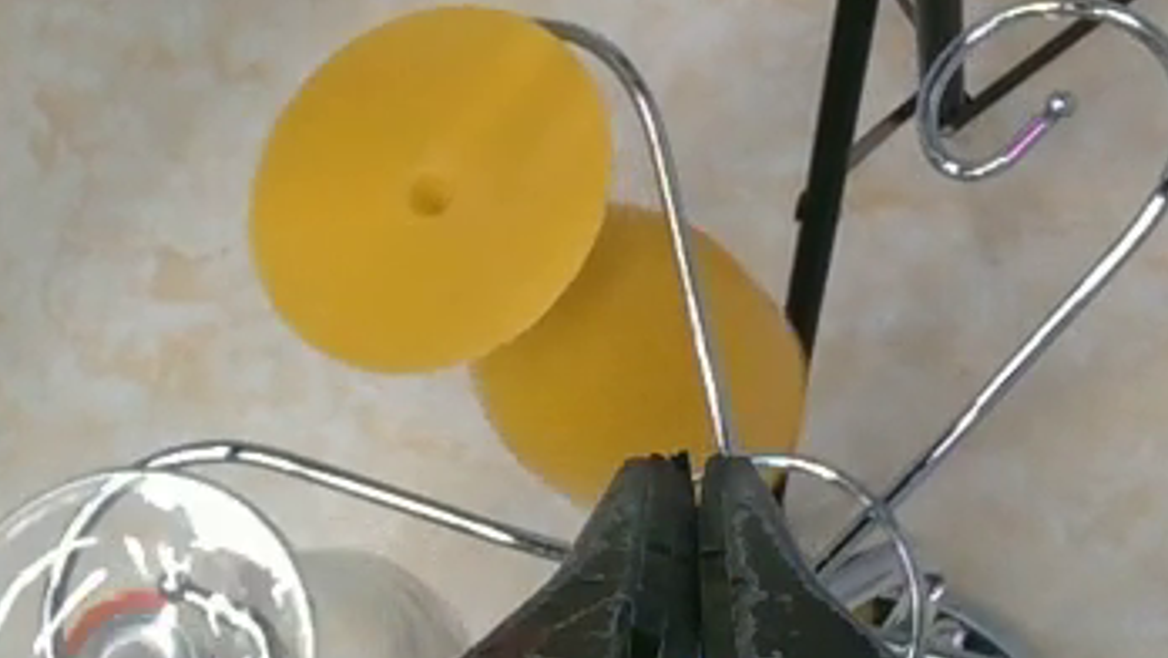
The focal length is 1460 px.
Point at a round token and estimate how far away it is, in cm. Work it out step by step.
Pixel: (431, 193)
Opposite edges: (292, 329), (570, 52)
Span in pixels = √((570 − 292)² + (329 − 52)²) = 392 px
True span ≈ 7.5 cm
Depth = focal length × true span / span in pixels = 1460 × 7.5 / 392 = 27.9 cm
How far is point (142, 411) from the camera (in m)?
0.653
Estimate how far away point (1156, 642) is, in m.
0.546
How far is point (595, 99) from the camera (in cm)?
27.8
